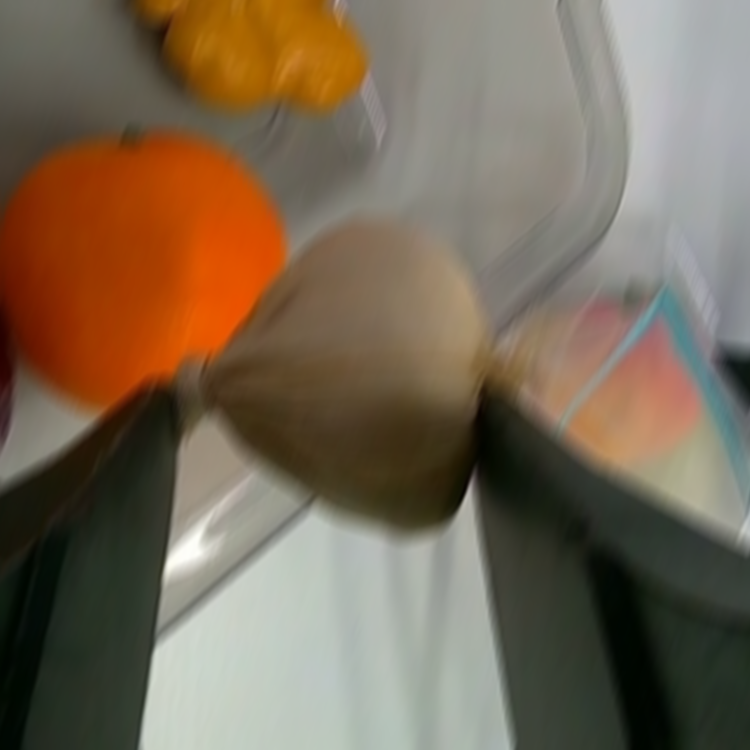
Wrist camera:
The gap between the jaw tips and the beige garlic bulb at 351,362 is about 2 cm.
